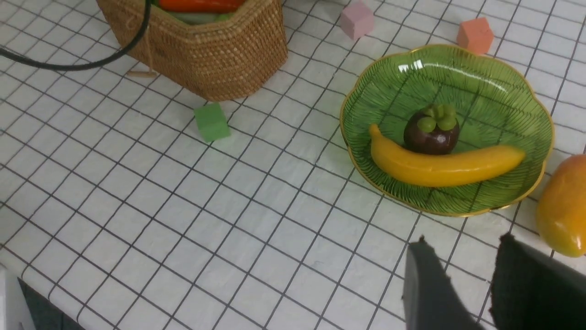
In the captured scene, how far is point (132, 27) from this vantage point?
0.553m

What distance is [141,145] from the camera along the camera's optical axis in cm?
57.6

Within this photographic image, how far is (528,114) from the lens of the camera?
1.706ft

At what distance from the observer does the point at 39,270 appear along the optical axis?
49.8cm

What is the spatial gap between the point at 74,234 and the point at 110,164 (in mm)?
102

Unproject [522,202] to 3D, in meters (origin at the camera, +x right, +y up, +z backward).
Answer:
(0.258, -0.035, -0.489)

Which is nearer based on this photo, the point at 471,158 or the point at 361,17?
the point at 471,158

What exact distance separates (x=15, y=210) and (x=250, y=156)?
31.1 cm

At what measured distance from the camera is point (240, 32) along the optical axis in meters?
0.507

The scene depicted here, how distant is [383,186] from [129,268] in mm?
317

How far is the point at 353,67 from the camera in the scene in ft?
2.005

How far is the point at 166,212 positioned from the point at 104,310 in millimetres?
128

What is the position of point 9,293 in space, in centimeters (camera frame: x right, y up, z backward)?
(-35.5, -14.7, -50.5)

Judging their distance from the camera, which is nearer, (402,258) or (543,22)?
(402,258)

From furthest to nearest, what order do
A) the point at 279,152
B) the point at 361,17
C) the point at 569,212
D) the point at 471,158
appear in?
the point at 361,17 → the point at 279,152 → the point at 471,158 → the point at 569,212

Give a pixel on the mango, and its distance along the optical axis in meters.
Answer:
(560, 210), 0.430 meters

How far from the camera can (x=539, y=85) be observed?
0.567 m

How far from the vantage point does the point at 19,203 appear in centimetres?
54.6
